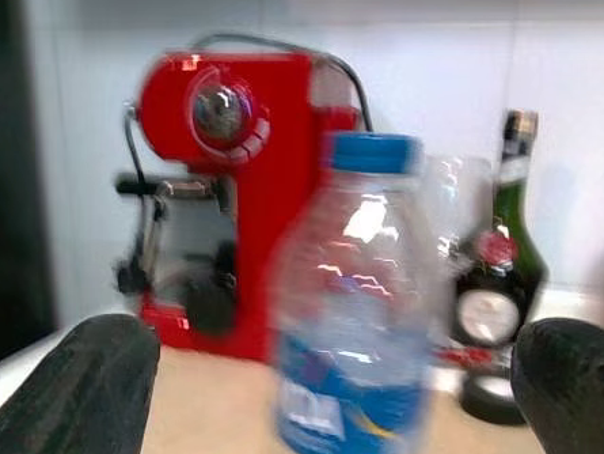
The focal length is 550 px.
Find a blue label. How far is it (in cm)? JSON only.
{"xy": [337, 422], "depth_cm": 18.7}
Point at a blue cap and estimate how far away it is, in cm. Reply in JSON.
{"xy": [357, 152], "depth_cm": 18.2}
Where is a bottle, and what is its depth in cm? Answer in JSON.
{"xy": [352, 306], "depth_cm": 17.9}
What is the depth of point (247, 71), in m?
0.462
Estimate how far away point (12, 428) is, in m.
0.062
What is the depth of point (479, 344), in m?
0.559
